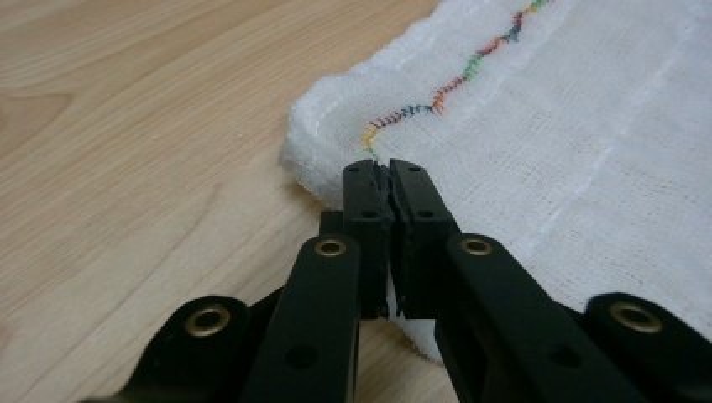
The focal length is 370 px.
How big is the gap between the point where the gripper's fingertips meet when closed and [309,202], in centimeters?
2.4

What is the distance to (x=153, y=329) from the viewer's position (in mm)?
97

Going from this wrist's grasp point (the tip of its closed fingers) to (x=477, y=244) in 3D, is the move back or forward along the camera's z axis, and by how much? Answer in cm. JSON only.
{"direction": "back", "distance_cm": 3.8}

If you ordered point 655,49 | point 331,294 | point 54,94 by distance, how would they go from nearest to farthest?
point 331,294
point 54,94
point 655,49

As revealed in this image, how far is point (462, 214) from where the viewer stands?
0.105m

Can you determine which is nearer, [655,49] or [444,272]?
[444,272]

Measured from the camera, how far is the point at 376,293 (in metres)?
0.083

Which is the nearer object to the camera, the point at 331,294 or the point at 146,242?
the point at 331,294

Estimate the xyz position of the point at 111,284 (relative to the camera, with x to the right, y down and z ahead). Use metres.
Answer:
(-0.068, 0.023, 0.101)

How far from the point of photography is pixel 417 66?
0.138 m

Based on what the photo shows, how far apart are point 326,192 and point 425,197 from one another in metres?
0.030

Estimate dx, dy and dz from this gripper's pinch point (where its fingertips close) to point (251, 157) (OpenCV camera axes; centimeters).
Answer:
(-4.5, -1.7, 1.0)

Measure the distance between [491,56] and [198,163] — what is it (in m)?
0.121

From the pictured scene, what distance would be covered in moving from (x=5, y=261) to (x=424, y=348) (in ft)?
0.386

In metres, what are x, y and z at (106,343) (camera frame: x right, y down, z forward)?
(-0.065, 0.037, 0.095)

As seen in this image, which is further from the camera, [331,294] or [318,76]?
[318,76]

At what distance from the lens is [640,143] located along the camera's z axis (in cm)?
13.7

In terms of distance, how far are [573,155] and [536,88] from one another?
36 mm

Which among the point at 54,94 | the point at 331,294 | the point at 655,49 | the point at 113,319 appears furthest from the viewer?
the point at 655,49

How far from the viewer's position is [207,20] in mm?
145

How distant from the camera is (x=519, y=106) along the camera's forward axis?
0.446ft

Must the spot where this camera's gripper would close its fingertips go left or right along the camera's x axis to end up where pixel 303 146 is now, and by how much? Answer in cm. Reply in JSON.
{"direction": "left", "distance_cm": 2.5}

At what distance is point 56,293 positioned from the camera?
0.098m

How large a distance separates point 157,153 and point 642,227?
163 millimetres

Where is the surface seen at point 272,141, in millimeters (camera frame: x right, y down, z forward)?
(-29, -21, 125)

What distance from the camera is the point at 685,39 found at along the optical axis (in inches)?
6.56
